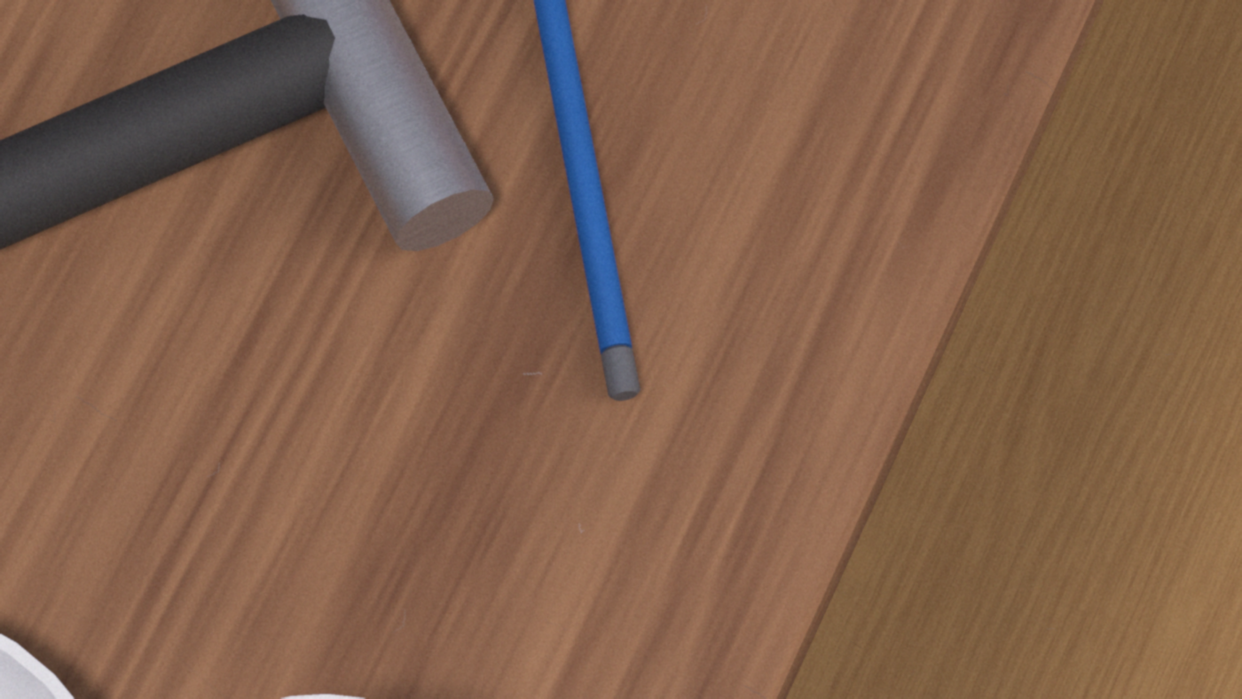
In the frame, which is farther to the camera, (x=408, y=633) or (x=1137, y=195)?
(x=1137, y=195)

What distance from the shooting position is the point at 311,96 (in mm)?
994

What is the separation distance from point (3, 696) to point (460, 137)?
181mm

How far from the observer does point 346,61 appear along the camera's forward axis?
3.246 feet

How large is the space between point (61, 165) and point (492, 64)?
0.115m

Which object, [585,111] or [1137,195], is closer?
[585,111]

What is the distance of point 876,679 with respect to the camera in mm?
1902

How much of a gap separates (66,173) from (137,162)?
0.059 feet

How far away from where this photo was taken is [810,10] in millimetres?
1024

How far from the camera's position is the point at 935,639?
1.910 meters

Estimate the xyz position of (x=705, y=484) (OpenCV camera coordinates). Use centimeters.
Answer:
(2.1, 3.3, 97.4)

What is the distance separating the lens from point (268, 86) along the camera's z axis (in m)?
0.989

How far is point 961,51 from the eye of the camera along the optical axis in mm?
1020

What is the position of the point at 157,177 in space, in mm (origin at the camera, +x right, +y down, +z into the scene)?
(-116, -43, 992)

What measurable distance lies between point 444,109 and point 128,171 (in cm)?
8.0

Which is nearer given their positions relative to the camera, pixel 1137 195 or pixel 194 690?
pixel 194 690

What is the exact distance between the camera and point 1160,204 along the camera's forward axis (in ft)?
6.552

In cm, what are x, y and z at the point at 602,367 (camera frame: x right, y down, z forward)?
(-0.5, 0.5, 98.6)

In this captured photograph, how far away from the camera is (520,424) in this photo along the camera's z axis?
98.0cm

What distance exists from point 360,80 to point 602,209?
69 mm

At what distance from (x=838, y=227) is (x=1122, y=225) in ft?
3.318
